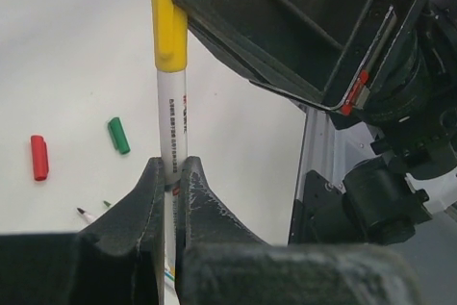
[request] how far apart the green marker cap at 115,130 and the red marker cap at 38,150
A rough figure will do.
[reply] 9 cm.
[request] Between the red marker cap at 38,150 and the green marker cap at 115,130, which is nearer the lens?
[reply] The red marker cap.
